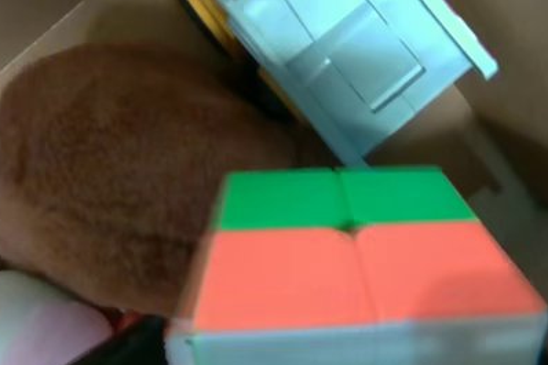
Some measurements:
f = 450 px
(1) What's the sideways correction so the jaws line up with the brown plush at (127, 131) in meters? No need to be exact. Return JSON. Count right as positive.
Solution: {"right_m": -0.05}
(2) Are the gripper fingertips closer than 0.068 meters to the multicoloured cube at (360, 322)? Return JSON.
Solution: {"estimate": true}
(3) on the wrist cam picture how far up or down is the brown plush at (127, 131) from where the fingers aim
(Unit: meters) No need to be exact. Return JSON. Count down as positive.
Solution: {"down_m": -0.03}
(4) By how much should the gripper move forward to bring its tips level with the brown plush at (127, 131) in meters? No need to be exact. Return JSON.
Solution: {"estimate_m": 0.03}
